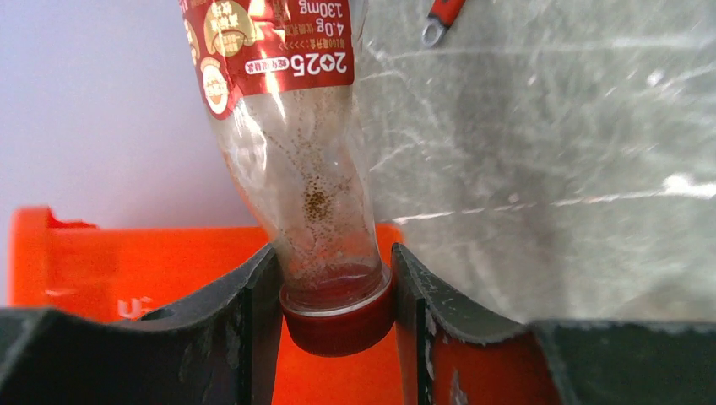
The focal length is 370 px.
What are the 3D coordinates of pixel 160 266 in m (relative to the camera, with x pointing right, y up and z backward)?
(-0.163, -0.051, -0.299)

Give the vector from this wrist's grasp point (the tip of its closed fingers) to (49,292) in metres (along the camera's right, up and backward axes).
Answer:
(-0.204, -0.042, -0.096)

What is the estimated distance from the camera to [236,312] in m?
0.08

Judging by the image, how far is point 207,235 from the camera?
1.094 ft

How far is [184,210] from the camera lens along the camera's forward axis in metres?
0.60

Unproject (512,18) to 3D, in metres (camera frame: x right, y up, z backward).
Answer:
(0.152, 0.183, -0.353)

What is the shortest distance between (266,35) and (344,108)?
25 millimetres

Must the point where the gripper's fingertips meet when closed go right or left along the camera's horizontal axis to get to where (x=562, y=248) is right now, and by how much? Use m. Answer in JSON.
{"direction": "right", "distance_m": 0.189}

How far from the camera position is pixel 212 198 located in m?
0.63

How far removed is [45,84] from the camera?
19.88 inches

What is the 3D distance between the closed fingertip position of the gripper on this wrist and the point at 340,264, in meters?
0.04

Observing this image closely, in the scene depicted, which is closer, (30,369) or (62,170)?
(30,369)

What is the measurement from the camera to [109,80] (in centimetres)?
55.0

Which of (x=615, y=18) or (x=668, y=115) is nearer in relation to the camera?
(x=668, y=115)

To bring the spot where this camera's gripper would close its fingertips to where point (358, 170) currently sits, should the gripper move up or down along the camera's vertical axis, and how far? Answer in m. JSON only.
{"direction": "up", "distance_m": 0.028}

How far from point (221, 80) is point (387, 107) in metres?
0.43

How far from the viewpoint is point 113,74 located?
0.55 meters

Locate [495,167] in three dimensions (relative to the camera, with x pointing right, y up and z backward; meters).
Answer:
(0.142, 0.038, -0.373)

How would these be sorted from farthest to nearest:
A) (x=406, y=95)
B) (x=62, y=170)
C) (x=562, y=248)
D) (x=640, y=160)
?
1. (x=62, y=170)
2. (x=406, y=95)
3. (x=562, y=248)
4. (x=640, y=160)

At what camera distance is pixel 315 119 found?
0.09m

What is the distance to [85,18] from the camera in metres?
0.54

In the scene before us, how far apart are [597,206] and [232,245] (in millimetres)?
320

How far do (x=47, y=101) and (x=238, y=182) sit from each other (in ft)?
1.92

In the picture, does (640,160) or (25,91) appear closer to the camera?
(640,160)

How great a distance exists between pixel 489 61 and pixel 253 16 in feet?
1.15

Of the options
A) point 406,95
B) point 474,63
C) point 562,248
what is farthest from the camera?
point 406,95

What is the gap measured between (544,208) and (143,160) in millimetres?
564
